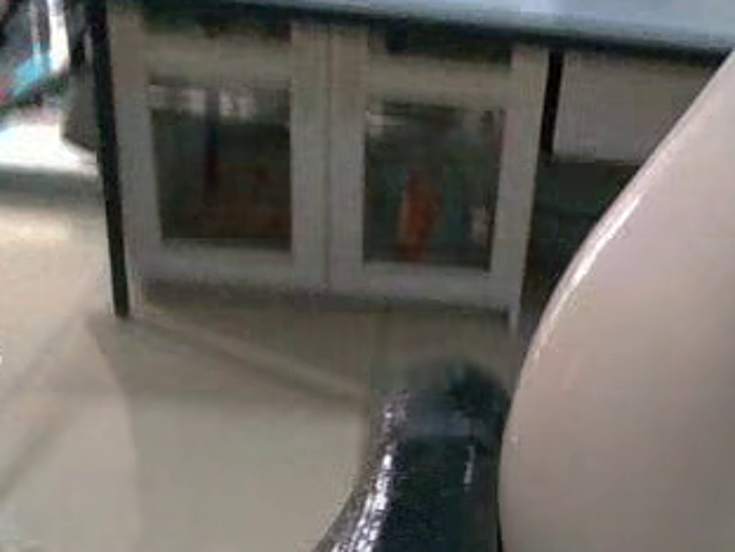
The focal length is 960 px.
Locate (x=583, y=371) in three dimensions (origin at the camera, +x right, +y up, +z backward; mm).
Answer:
(14, -6, -60)

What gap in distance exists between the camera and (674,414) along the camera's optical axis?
0.185 ft

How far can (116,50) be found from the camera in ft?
4.561

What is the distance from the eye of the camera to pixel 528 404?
0.065 metres

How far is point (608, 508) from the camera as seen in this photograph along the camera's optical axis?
6.0 centimetres

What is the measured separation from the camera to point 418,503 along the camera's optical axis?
6.5 cm

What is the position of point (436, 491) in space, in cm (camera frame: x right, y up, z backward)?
(0.5, -1.5, -6.6)

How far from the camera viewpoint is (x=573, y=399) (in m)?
0.061

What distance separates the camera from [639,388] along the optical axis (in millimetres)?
57

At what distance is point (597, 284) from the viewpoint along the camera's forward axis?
0.061 m

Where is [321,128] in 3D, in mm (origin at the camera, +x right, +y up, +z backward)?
(-63, 211, -1417)

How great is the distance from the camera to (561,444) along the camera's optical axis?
0.062 metres
